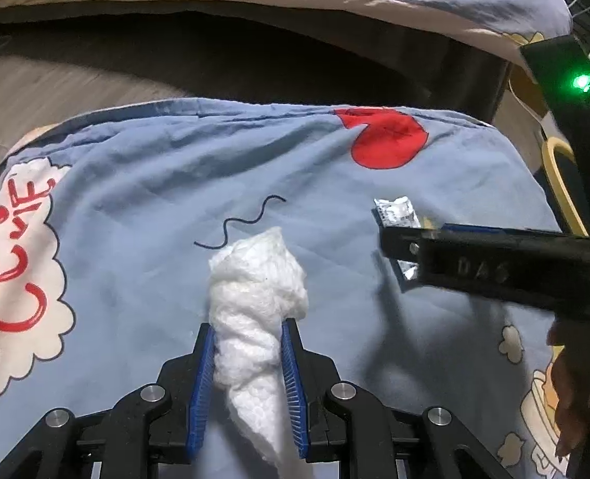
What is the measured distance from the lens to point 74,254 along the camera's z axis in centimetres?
14.1

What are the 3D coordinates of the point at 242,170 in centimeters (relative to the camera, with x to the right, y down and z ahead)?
(-3.2, -4.3, 19.6)

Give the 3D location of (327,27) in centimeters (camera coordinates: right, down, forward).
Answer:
(7.0, -37.3, 47.6)

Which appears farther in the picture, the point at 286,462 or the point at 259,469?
the point at 259,469

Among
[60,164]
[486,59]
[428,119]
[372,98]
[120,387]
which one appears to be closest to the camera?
[120,387]

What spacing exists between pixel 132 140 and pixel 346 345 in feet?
0.58

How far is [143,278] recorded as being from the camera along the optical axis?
0.487 feet

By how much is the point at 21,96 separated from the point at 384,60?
30.81 inches

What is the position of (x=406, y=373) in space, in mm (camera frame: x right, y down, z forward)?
(66, 74, 164)

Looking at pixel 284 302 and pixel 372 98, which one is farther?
pixel 372 98

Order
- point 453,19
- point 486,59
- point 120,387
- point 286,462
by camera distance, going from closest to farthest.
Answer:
point 286,462
point 120,387
point 453,19
point 486,59

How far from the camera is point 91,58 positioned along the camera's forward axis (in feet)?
1.90

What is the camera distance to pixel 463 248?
0.335ft

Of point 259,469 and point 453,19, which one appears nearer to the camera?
point 259,469

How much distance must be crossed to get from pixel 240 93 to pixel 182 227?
0.52m

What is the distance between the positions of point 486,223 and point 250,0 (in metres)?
0.48

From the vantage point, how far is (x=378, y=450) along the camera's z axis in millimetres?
55

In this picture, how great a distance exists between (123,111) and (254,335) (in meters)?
0.18

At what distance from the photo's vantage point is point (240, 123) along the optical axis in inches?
8.08

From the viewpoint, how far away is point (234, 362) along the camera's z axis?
104mm

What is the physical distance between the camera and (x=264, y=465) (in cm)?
12.2

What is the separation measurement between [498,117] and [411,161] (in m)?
0.99

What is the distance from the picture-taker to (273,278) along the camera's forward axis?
0.12 meters
